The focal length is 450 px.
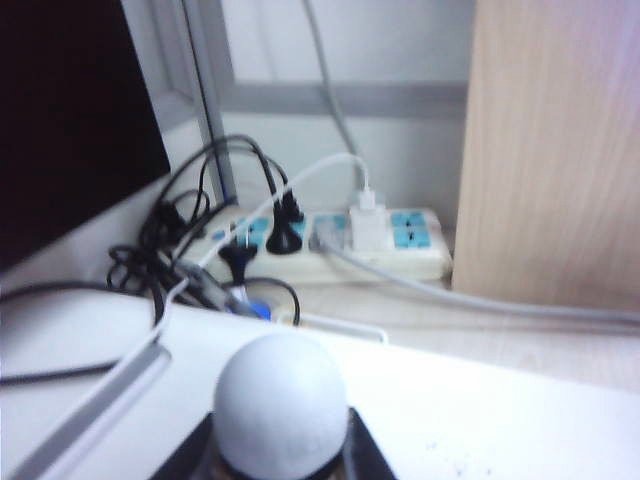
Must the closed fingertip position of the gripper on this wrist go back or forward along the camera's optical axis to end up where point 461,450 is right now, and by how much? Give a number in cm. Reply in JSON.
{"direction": "forward", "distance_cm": 12.9}

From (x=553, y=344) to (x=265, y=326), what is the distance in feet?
0.749

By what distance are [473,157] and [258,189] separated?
270 millimetres

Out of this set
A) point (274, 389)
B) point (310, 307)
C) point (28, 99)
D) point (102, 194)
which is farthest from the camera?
point (310, 307)

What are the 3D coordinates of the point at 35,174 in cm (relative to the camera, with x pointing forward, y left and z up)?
(24.7, 15.8, 3.6)

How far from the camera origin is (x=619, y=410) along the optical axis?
238 mm

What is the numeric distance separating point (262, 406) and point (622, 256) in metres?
0.364

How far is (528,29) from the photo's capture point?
29.8 cm

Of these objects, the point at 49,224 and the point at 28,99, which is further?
the point at 49,224

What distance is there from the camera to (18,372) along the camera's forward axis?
28.6 centimetres

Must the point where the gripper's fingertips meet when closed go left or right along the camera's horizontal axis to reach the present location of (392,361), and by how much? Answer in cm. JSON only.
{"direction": "right", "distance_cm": 4.8}

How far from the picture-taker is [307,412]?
79 mm

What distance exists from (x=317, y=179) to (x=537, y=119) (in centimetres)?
27.3

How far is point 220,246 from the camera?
0.410 m

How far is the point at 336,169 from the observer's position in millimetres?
531

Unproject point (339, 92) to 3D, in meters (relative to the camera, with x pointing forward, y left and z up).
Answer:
(0.495, -0.012, 0.162)

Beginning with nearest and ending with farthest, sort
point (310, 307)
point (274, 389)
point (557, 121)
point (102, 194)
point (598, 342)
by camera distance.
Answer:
1. point (274, 389)
2. point (102, 194)
3. point (557, 121)
4. point (598, 342)
5. point (310, 307)

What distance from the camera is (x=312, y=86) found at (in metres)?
0.504

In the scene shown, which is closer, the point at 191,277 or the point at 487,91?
the point at 487,91

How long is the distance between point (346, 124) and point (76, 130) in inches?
11.80

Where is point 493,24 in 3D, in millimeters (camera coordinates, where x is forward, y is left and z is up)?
(304, -110, 144)

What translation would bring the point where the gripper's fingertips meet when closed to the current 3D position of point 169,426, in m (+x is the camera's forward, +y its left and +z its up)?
(0.152, 0.077, -0.062)

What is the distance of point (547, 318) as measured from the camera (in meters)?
0.388

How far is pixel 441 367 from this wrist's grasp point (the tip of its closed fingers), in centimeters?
19.5

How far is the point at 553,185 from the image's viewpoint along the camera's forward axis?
1.126 ft

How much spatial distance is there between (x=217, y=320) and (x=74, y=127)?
151 millimetres

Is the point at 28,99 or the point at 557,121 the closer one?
the point at 28,99
